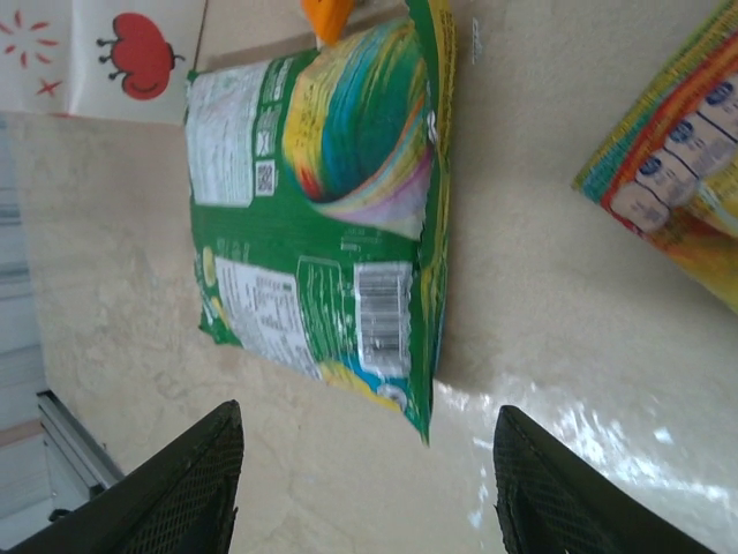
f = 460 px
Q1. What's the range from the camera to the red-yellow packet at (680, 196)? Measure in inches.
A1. It's about 3.6 in away.

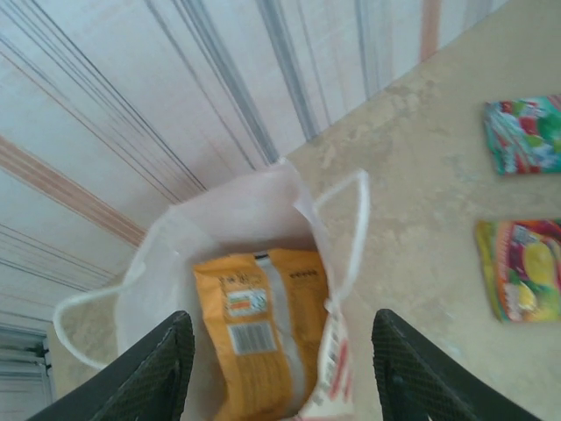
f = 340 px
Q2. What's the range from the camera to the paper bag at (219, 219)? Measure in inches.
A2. It's about 14.1 in away.

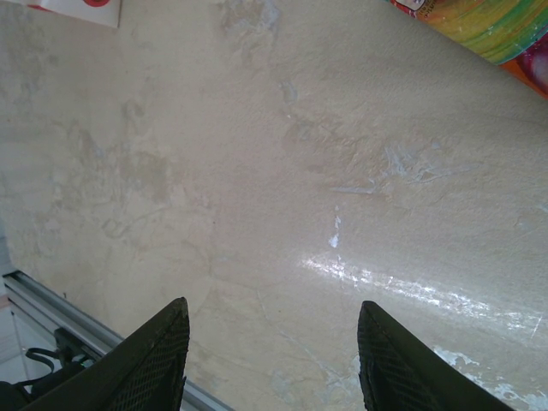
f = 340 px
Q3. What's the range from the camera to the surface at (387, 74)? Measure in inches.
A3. It's about 6.2 in away.

